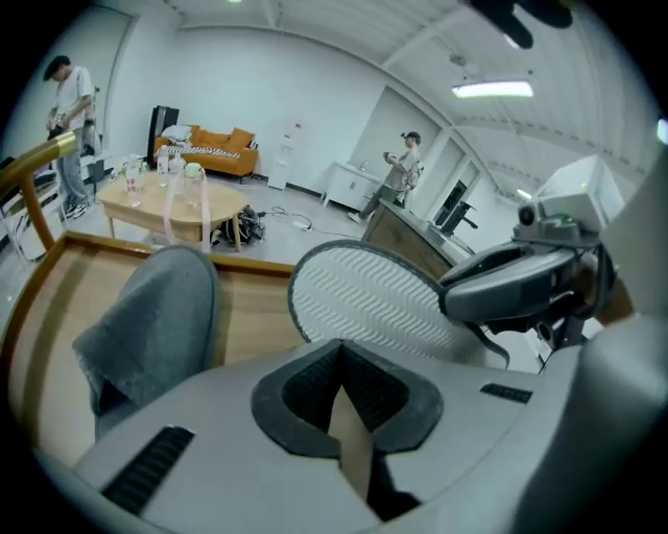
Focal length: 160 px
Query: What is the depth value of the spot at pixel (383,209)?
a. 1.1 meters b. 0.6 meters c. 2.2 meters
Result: b. 0.6 meters
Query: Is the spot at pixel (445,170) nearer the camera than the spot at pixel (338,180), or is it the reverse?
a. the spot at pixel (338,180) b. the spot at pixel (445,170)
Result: a. the spot at pixel (338,180)
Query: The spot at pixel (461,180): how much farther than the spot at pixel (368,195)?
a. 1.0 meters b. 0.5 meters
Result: b. 0.5 meters
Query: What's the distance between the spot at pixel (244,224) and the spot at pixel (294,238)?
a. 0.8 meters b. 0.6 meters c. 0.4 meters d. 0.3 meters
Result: b. 0.6 meters
